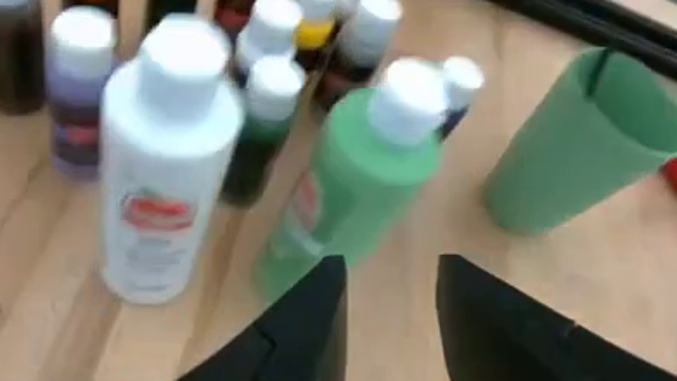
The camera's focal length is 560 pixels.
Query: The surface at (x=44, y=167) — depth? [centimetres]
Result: ~31.3 centimetres.
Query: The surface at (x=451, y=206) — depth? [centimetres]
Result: ~40.5 centimetres.
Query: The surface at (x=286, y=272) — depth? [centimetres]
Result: ~29.1 centimetres.
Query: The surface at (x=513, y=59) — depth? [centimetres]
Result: ~53.6 centimetres.
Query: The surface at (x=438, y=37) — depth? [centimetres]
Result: ~51.4 centimetres.
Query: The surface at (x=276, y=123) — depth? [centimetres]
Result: ~28.6 centimetres.
